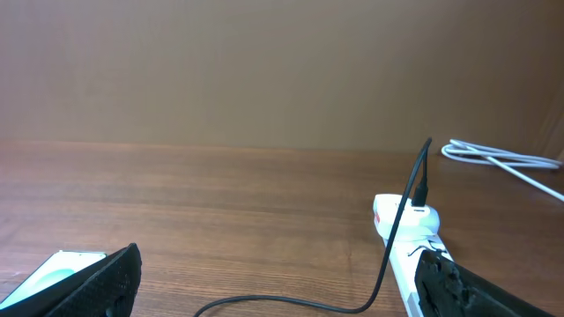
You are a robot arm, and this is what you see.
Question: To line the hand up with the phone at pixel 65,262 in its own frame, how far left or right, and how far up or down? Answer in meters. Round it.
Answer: Left by 0.25m and down by 0.17m.

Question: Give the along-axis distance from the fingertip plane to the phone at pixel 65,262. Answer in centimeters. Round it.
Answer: 17cm.

